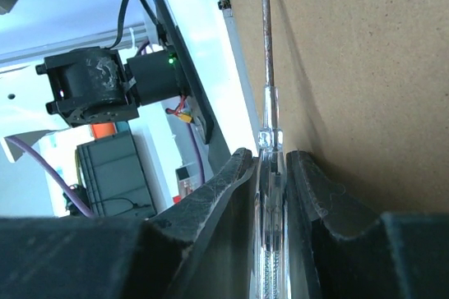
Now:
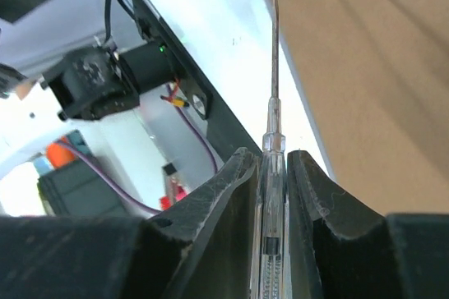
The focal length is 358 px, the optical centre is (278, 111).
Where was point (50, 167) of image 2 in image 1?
[91, 138]
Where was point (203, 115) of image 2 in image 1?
[204, 139]
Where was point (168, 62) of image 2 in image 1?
[176, 76]
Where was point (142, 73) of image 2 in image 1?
[145, 85]
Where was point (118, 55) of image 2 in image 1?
[125, 61]
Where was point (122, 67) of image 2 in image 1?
[126, 76]
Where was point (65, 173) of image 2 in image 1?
[103, 145]
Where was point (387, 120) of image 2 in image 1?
hidden
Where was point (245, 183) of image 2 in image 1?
on the gripper
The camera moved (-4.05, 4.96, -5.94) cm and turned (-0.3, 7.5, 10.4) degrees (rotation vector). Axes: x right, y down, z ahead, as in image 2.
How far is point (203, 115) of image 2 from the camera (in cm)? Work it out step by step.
In image 1: (204, 139)
Lens distortion: small
Corrected for the turn = (204, 139) rotated by (0.3, -7.5, -10.4) degrees = (160, 156)
Disparity in x = 160 - 203 = -43 px
Pixels from centre = 160 - 278 = -118 px
Depth = (focal length * move right - pixels from centre * move ahead) / disparity = (358 * (-4.05) - (-118) * (-5.94)) / (-43) = (-1449.9 - 700.92) / (-43) = -2150.82 / (-43) = 50.0 cm
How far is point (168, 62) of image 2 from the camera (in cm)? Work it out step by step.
In image 1: (176, 76)
Lens distortion: small
Corrected for the turn = (176, 76) rotated by (0.3, -7.5, -10.4) degrees = (118, 97)
Disparity in x = 118 - 168 = -50 px
Pixels from centre = 118 - 278 = -160 px
Depth = (focal length * move right - pixels from centre * move ahead) / disparity = (358 * (-4.05) - (-160) * (-5.94)) / (-50) = (-1449.9 - 950.4) / (-50) = -2400.3 / (-50) = 48.0 cm
